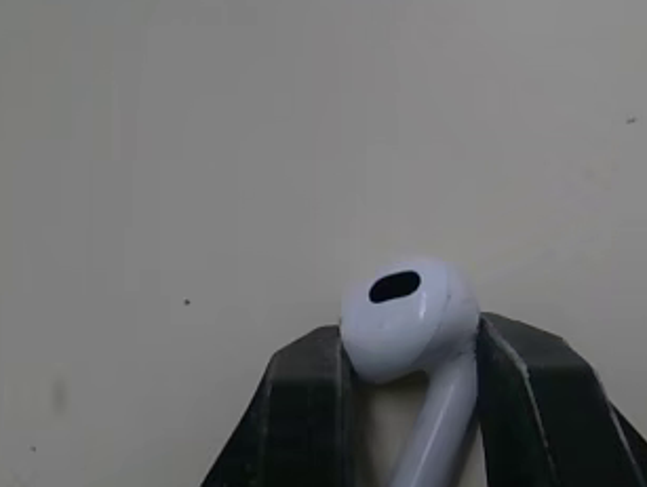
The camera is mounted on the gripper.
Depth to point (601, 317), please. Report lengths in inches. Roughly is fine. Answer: The depth is 4 in.
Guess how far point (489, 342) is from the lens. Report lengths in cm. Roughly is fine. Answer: The camera is 9 cm from point (489, 342).
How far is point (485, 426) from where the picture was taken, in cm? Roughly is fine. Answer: Close to 9 cm.
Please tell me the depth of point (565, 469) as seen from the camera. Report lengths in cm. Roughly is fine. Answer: 7 cm, roughly.
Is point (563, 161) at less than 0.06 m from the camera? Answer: no
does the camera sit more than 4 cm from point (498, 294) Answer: yes
